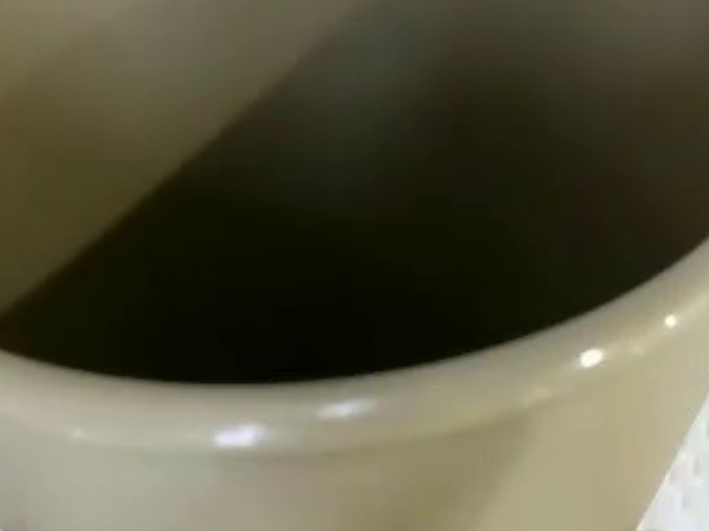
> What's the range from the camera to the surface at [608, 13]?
9.6 centimetres
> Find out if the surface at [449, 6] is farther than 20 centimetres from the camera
no
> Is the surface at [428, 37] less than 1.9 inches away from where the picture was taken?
no
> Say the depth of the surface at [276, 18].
11.2 centimetres
